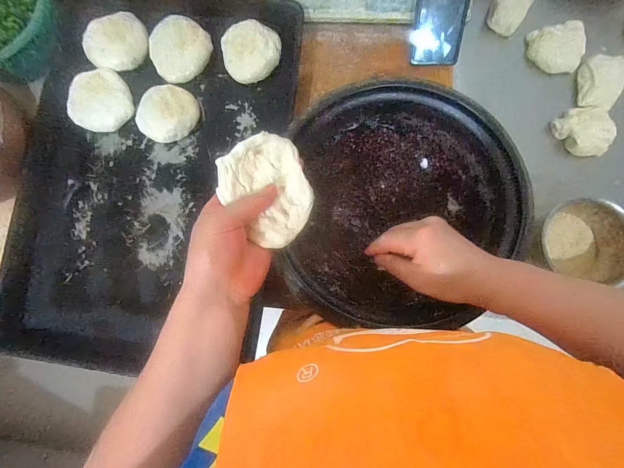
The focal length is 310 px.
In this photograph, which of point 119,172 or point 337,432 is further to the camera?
point 119,172

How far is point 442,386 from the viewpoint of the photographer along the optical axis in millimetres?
188

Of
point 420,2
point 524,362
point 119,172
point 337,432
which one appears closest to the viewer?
point 337,432

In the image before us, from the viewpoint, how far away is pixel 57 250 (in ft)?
1.646

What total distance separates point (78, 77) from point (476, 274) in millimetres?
646

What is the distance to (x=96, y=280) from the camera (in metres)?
0.503

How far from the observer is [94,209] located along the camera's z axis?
0.517 meters

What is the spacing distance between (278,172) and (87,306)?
0.413 metres

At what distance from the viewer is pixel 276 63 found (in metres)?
0.511

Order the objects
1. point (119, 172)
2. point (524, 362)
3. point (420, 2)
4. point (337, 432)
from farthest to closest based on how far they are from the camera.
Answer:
point (119, 172), point (420, 2), point (524, 362), point (337, 432)

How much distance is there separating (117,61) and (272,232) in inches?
18.04

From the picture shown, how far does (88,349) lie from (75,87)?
16.46 inches

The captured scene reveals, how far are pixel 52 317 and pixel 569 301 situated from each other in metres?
0.667

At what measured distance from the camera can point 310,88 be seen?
52.2 centimetres

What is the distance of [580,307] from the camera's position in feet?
0.910

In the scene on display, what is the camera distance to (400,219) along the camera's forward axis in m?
0.451

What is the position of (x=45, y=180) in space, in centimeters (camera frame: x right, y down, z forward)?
(-43.0, -8.7, 50.8)

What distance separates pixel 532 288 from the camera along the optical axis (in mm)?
286

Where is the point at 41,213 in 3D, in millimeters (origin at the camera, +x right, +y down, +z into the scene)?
(-430, -32, 500)

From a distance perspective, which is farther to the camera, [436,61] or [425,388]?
[436,61]

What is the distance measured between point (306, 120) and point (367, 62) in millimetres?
241

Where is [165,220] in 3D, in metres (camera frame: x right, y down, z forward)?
(-0.236, -0.022, 0.505)

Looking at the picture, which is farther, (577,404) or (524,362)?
(524,362)
